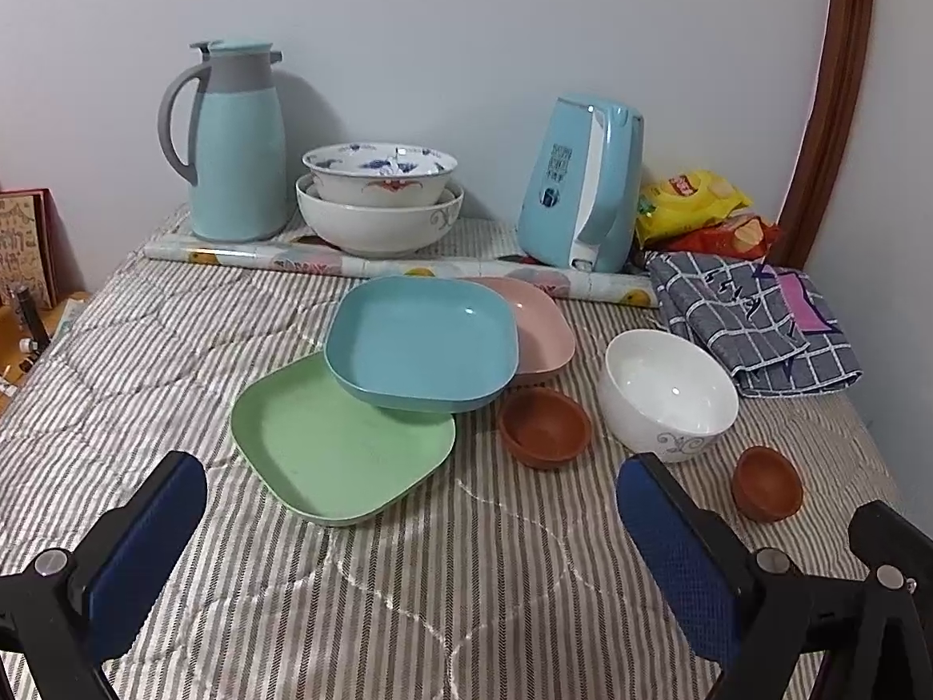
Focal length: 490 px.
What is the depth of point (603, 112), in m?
0.45
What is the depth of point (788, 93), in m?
0.55
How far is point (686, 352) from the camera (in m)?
0.39
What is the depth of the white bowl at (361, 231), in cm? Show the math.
True size ~ 16.6 cm
Edges: (301, 214), (454, 223)
Size in pixels = sqrt((454 - 301)**2 + (223 - 214)**2) = 153 px
Depth = focal length * true size / size in pixels = 490 * 16.6 / 153 = 53.2 cm
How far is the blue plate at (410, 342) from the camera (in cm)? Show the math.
True size ~ 14.4 cm
Edges: (328, 335), (517, 353)
Size in pixels = sqrt((517 - 328)**2 + (353 - 335)**2) = 190 px
Depth = focal length * true size / size in pixels = 490 * 14.4 / 190 = 37.1 cm
